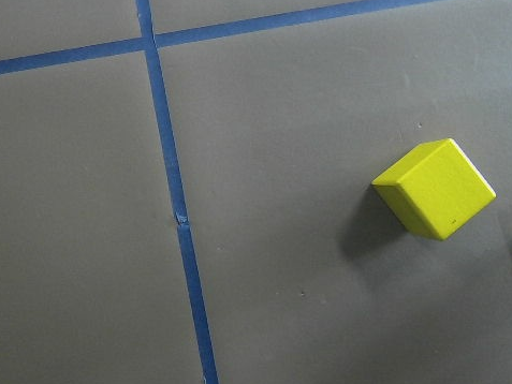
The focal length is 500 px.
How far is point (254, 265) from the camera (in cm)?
36.4
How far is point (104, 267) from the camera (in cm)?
35.8
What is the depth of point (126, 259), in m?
0.359
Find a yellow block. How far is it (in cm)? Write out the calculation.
Position in the image: (434, 189)
Endpoints: (399, 217), (469, 161)
Span in pixels = √((469 - 399)² + (217 - 161)²) = 90 px
Real span ≈ 6.0 cm
Depth = focal length × real span / span in pixels = 500 × 6.0 / 90 = 33.3 cm
